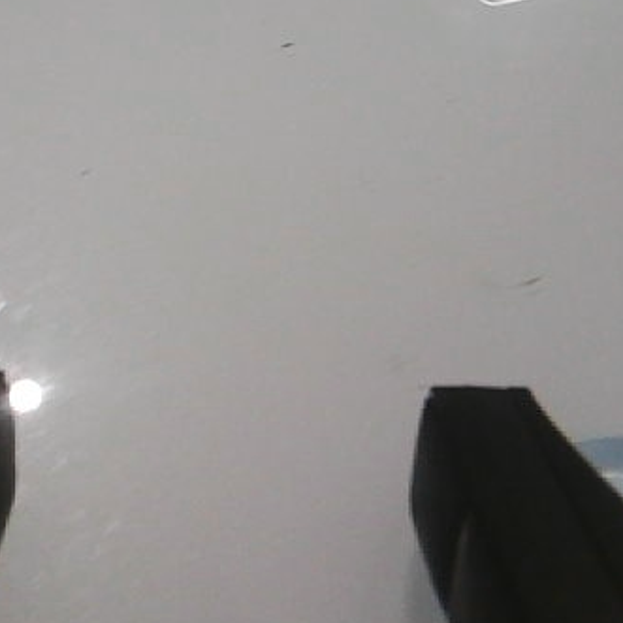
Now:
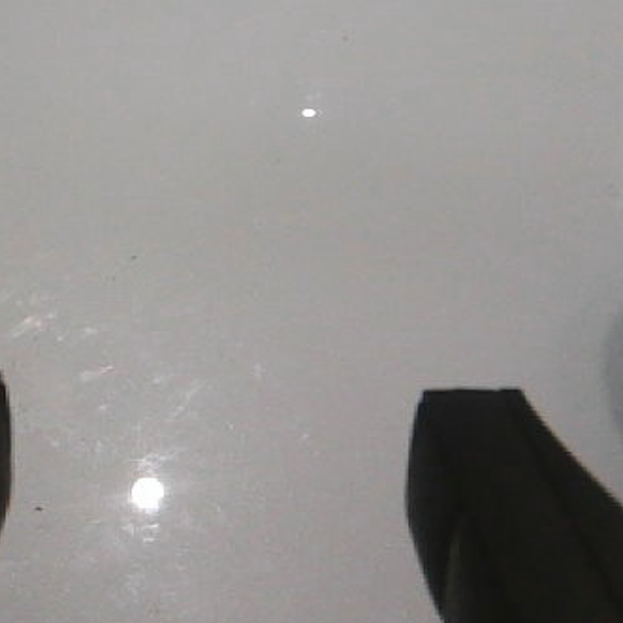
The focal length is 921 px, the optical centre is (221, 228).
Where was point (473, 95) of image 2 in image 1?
[245, 249]
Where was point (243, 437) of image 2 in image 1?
out of view
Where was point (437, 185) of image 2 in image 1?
[216, 400]
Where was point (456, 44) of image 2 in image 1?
[221, 169]
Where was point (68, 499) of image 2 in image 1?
out of view
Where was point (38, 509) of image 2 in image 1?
out of view
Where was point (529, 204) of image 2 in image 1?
[316, 412]
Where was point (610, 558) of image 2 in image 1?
on the gripper
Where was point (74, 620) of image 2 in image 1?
out of view
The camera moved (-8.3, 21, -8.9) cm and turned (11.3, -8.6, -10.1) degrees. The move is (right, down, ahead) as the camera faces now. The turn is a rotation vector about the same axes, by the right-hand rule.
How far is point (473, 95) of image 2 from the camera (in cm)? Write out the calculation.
In image 1: (245, 249)
Lens distortion: small
With the camera's turn undone = (245, 249) rotated by (-11.3, 8.6, 10.1) degrees = (366, 452)
Shift in y = 452 - 95 = 357 px
Pixels from centre = 452 - 228 = 224 px
Depth = (focal length * move down - pixels from centre * move ahead) / shift = (921 * 21 - 224 * (-8.9)) / 357 = (19341 - (-1993.6)) / 357 = 21334.6 / 357 = 59.8 cm
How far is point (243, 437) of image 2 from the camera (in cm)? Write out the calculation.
In image 1: out of view, so can't triangulate
Depth by eye ~ 41.8 cm
